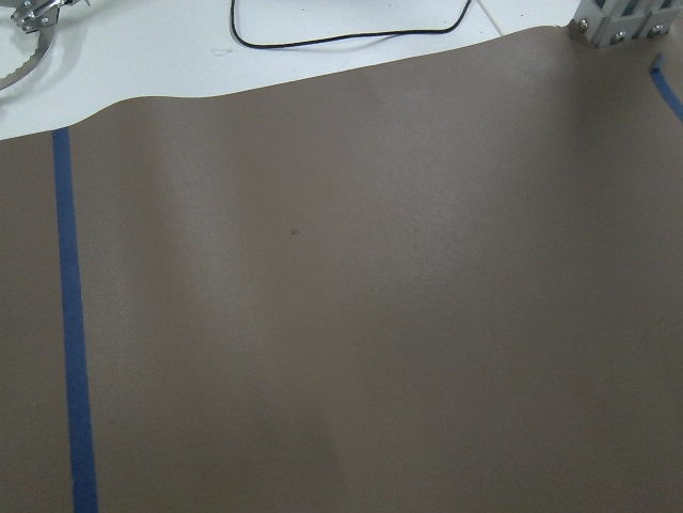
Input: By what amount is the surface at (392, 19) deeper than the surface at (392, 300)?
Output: About 274 mm
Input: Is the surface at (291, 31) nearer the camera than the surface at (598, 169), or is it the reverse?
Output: The surface at (598, 169)
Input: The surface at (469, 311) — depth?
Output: About 264 mm
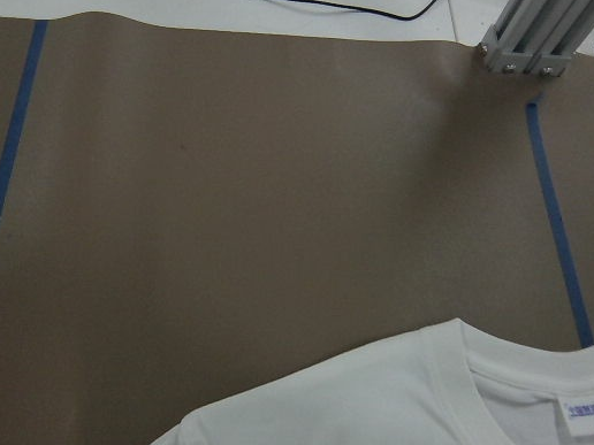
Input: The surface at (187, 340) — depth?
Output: About 330 mm
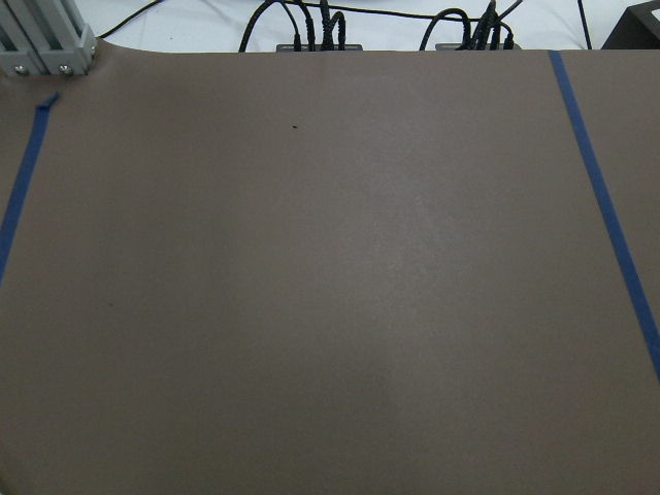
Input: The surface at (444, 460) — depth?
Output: About 253 mm
